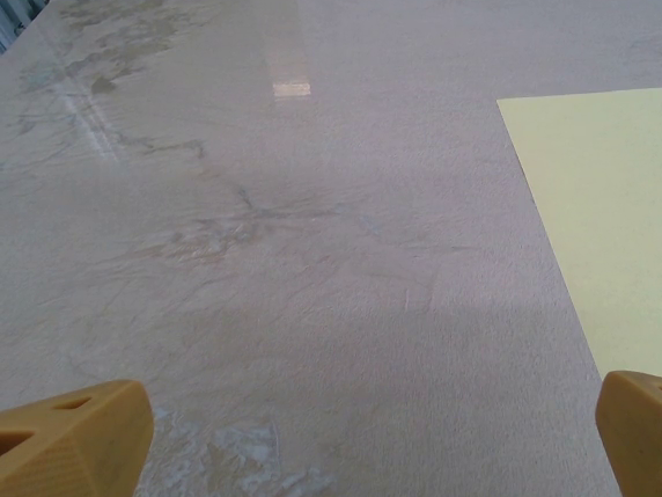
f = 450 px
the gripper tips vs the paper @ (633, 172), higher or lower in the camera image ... Lower.
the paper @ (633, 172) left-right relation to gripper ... Right.
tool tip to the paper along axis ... 0.141 m.
